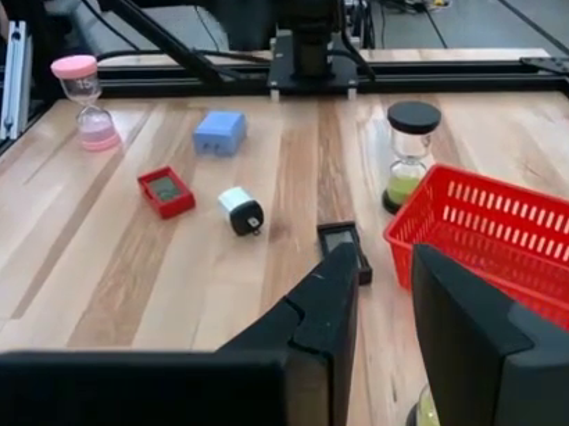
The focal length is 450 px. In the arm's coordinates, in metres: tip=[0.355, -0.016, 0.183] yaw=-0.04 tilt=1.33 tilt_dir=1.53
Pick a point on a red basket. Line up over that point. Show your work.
Red basket: at (537, 243)
Going straight down, the gripper lands: below the picture
Gap right in the picture ≈ 0.158 m
Gap up in the picture ≈ 0.208 m
Picture right, in the arm's axes = (cos(yaw), sin(yaw)) = (cos(-0.04), sin(-0.04)) = (0.999, -0.040)
Picture up, in the arm's axes = (-sin(yaw), cos(yaw)) = (0.040, 0.999)
Move = gap right × picture right + gap up × picture up = 0.158 × (0.999, -0.040) + 0.208 × (0.040, 0.999) = (0.166, 0.201) m
Target = tip + move = (0.355, -0.016) + (0.166, 0.201) = (0.521, 0.185) m
Distance to move = √(0.166² + 0.201²) = 0.261 m
Already lined up (within 0.02 m)? 0.261 ≥ 0.02, so no
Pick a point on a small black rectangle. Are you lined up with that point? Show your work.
Small black rectangle: at (330, 229)
Going straight down, the gripper lands: below the picture
Gap right in the picture ≈ -0.019 m
Gap up in the picture ≈ 0.225 m
Picture right, in the arm's axes = (cos(yaw), sin(yaw)) = (cos(-0.04), sin(-0.04)) = (0.999, -0.040)
Picture up, in the arm's axes = (-sin(yaw), cos(yaw)) = (0.040, 0.999)
Move = gap right × picture right + gap up × picture up = -0.019 × (0.999, -0.040) + 0.225 × (0.040, 0.999) = (-0.010, 0.226) m
Target = tip + move = (0.355, -0.016) + (-0.010, 0.226) = (0.345, 0.210) m
Distance to move = √((-0.010)² + 0.226²) = 0.226 m
Lined up (within 0.02 m)? 0.226 ≥ 0.02, so no
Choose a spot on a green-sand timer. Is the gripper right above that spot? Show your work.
Green-sand timer: at (414, 115)
Going straight down, the gripper lands: below the picture
Gap right in the picture ≈ 0.052 m
Gap up in the picture ≈ 0.271 m
Picture right, in the arm's axes = (cos(yaw), sin(yaw)) = (cos(-0.04), sin(-0.04)) = (0.999, -0.040)
Picture up, in the arm's axes = (-sin(yaw), cos(yaw)) = (0.040, 0.999)
Move = gap right × picture right + gap up × picture up = 0.052 × (0.999, -0.040) + 0.271 × (0.040, 0.999) = (0.063, 0.269) m
Target = tip + move = (0.355, -0.016) + (0.063, 0.269) = (0.418, 0.253) m
Distance to move = √(0.063² + 0.269²) = 0.276 m
Lined up (within 0.02 m)? 0.276 ≥ 0.02, so no
